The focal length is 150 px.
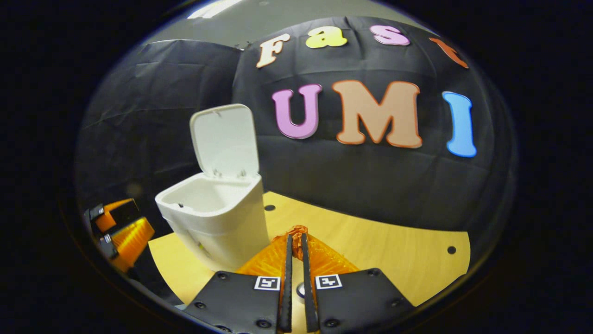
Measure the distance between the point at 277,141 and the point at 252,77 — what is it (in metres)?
0.574

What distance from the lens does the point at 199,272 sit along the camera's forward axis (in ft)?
0.960

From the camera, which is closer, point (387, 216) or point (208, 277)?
point (208, 277)

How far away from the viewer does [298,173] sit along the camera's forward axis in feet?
2.427

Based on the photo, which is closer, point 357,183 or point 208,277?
point 208,277

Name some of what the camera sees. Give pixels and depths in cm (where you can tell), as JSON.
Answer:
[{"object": "crumpled paper", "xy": [296, 230]}, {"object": "pop can", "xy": [300, 291]}, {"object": "wooden table", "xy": [394, 250], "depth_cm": 33.9}]

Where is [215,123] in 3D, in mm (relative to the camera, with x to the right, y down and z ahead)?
(-173, -147, 284)

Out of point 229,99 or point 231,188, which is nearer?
point 231,188

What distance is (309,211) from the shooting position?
0.621 metres

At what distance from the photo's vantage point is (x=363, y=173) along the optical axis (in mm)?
547

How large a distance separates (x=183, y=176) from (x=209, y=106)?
56.4 cm

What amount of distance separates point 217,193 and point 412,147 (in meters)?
0.638

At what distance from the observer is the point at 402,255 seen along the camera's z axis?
1.008 ft

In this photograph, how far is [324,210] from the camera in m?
0.619

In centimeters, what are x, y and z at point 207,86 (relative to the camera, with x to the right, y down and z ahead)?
(-61.1, -76.8, 74.3)

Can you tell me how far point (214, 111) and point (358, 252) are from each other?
55.4cm

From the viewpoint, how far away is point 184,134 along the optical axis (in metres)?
0.743

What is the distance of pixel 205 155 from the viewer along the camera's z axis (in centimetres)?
33.2
